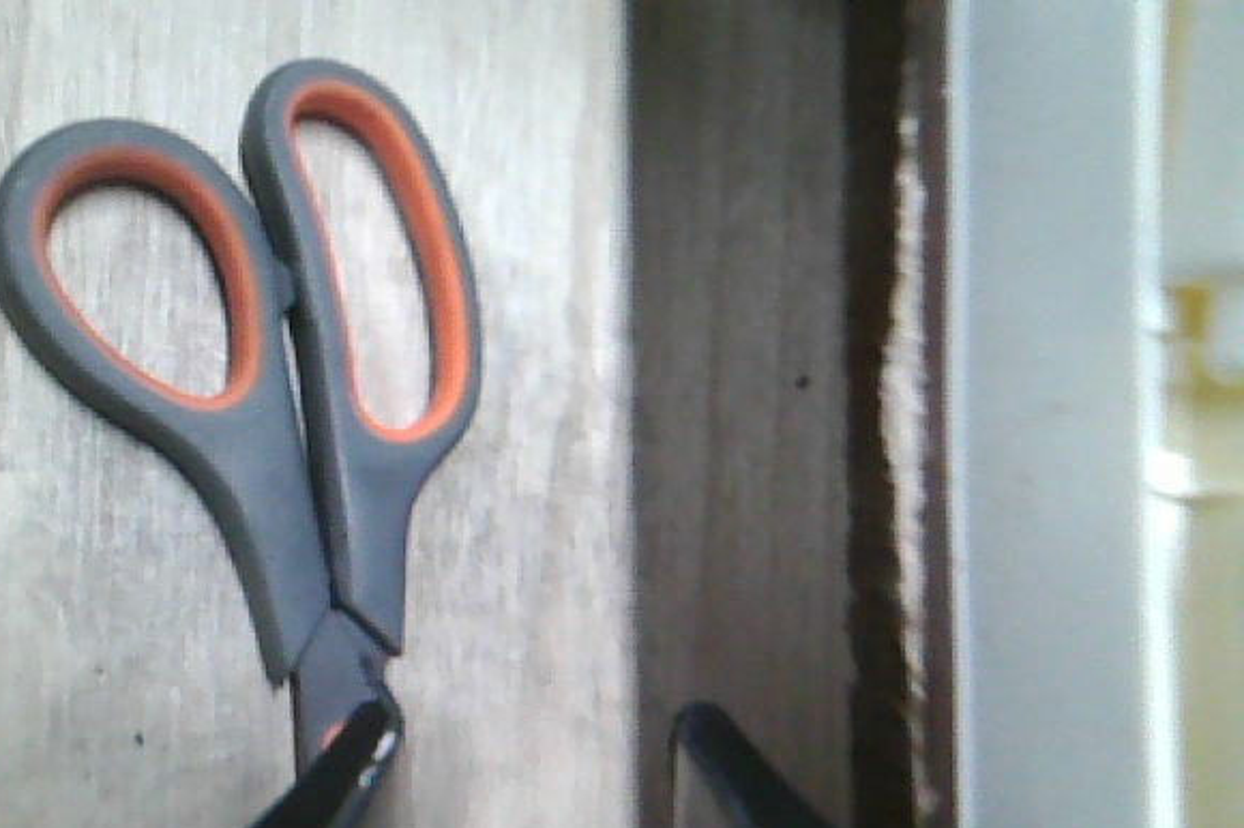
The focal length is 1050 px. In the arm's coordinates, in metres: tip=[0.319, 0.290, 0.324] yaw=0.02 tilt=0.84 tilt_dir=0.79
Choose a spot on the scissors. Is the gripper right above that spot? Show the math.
Scissors: at (269, 365)
Where the gripper would land: (262, 757)
Offset right in the image ≈ -0.007 m
Offset up in the image ≈ 0.065 m
Image right, in the arm's axes = (cos(yaw), sin(yaw)) = (cos(0.02), sin(0.02)) = (1.000, 0.020)
Image up, in the arm's axes = (-sin(yaw), cos(yaw)) = (-0.020, 1.000)
Move = offset right × image right + offset up × image up = -0.007 × (1.000, 0.020) + 0.065 × (-0.020, 1.000) = (-0.008, 0.065) m
Goal = tip + move = (0.319, 0.290) + (-0.008, 0.065) = (0.311, 0.355) m
Distance to move = √((-0.008)² + 0.065²) = 0.065 m
Lined up (within 0.02 m)? 0.065 ≥ 0.02, so no
